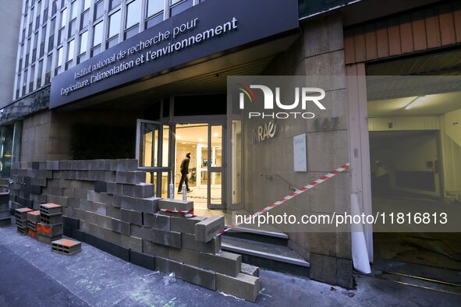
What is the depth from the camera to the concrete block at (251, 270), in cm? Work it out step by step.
Edges: (240, 267), (259, 272)
Real span across the line of sight ≈ 25.8 cm
Span in the image = √((259 - 240)² + (272 - 267)²) = 20 px
Focal length ≈ 220 px
Distance = focal length · real span / span in the image = 220 · 25.8 / 20 = 283.8 cm
